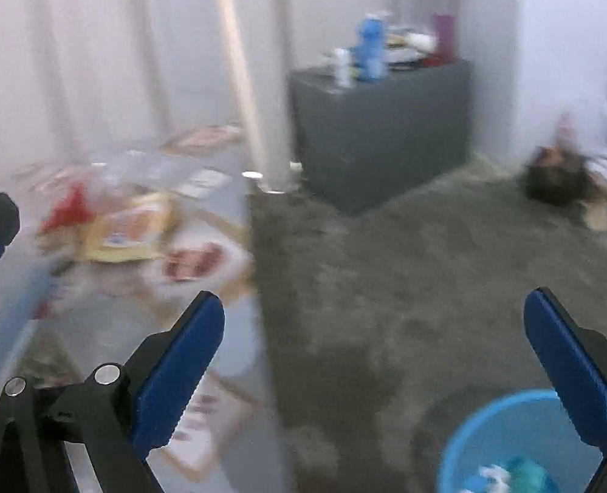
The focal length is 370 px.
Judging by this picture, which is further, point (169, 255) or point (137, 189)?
point (137, 189)

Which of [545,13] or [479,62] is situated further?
[479,62]

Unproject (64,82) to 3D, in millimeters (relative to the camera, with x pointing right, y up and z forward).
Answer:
(-861, 507, 1013)

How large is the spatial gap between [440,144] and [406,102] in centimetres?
22.5

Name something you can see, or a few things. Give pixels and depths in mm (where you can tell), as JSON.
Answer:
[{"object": "grey cabinet", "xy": [384, 128], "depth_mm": 1000}, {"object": "blue mesh waste basket", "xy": [487, 480]}]

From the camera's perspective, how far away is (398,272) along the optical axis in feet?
3.01

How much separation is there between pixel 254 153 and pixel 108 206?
2.823 ft

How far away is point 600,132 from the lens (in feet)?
3.15

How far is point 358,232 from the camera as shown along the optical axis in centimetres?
106.9

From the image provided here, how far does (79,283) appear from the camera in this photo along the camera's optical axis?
314mm

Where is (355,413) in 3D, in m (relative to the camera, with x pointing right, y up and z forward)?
(0.085, -0.316, 0.649)

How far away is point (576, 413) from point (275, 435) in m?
0.16

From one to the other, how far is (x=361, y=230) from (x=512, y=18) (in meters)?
0.82

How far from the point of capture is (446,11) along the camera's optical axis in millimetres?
1156

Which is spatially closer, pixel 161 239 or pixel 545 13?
pixel 161 239

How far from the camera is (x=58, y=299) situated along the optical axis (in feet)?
0.98

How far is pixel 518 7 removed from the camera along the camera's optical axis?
81.1 cm

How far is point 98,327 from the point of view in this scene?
0.27m
